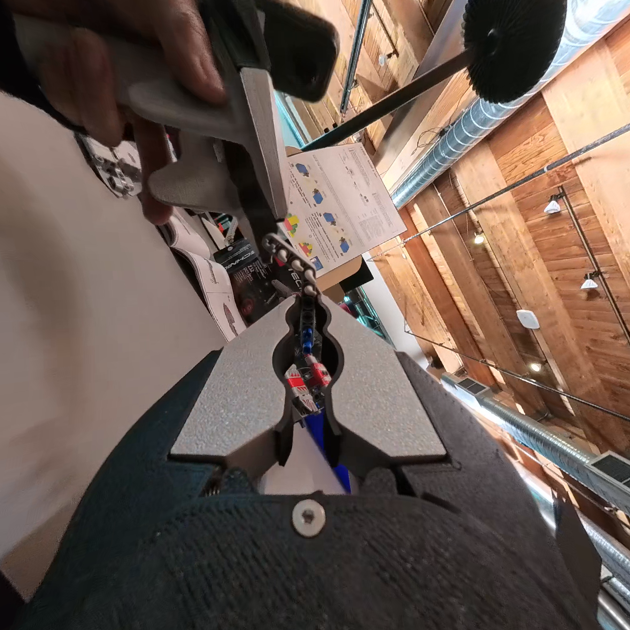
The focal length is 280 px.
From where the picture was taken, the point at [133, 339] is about 18 cm away.
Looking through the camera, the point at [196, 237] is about 42 cm away.
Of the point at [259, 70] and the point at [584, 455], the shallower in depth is the point at [259, 70].
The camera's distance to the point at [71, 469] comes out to 11 cm.
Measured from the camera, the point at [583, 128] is 209 cm away.
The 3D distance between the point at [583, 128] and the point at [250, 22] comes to 300 cm.
